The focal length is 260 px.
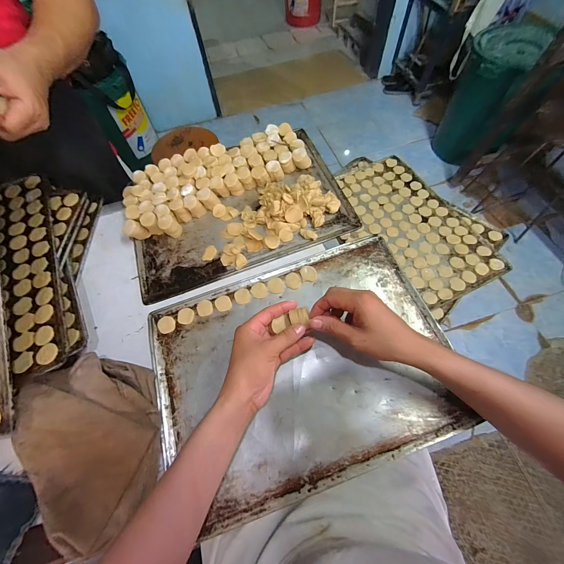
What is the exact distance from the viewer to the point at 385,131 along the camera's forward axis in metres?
1.816

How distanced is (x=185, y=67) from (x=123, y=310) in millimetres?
2001

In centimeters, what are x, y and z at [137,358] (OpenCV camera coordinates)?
(-24.6, 13.0, 43.6)

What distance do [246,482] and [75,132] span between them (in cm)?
78.6

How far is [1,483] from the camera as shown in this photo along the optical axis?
0.370 m

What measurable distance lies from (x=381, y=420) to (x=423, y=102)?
2.261m

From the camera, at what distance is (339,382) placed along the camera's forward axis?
15.51 inches

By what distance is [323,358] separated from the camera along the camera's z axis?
0.409 meters

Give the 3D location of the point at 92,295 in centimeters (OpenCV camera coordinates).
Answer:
(-36.6, 2.6, 49.3)

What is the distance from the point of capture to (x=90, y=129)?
24.52 inches

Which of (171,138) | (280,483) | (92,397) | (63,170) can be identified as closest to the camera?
(280,483)

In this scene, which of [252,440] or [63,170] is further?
[63,170]

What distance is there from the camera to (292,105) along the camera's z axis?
206.0cm

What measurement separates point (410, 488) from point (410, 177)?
2.418ft

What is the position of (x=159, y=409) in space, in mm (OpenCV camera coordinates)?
(-187, 195, 391)

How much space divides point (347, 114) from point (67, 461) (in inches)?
92.85

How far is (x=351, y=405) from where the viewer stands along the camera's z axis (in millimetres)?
380

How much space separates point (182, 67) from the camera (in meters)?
1.739

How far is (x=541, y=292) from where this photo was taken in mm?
1259

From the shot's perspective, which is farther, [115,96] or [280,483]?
[115,96]

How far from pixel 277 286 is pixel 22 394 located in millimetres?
427

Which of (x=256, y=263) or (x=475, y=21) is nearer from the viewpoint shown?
(x=256, y=263)

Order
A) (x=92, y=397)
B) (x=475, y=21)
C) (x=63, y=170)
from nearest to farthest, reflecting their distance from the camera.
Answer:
1. (x=92, y=397)
2. (x=63, y=170)
3. (x=475, y=21)
